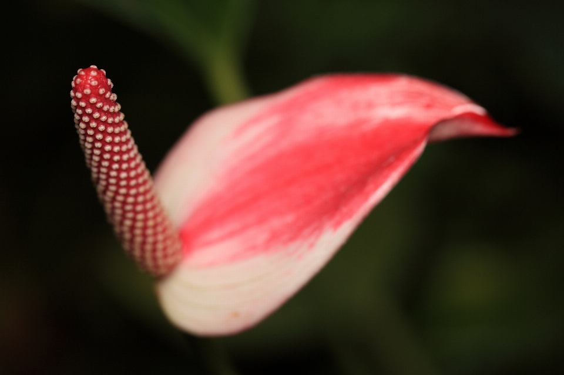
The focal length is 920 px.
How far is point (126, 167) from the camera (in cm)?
18.3
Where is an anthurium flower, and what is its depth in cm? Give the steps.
Pixel: (261, 185)
Edge pixels: (116, 231), (483, 111)
Apparent span = √((483 − 116)² + (231 − 111)²) = 386 px
True span ≈ 7.8 cm
Distance from the camera = focal length × true span ÷ apparent span = 920 × 7.8 ÷ 386 = 18.6 cm
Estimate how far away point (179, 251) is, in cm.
19.7
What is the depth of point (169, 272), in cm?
20.0
